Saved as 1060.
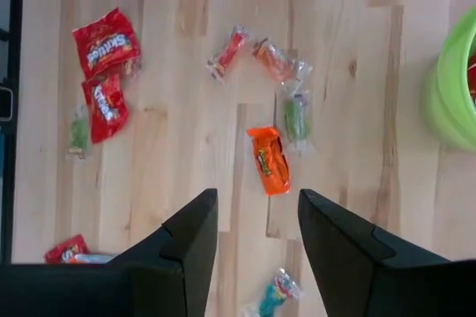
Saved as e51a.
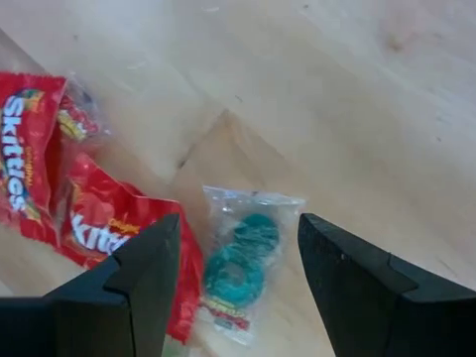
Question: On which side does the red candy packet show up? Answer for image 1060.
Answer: Left.

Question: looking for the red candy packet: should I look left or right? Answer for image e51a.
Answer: Left.

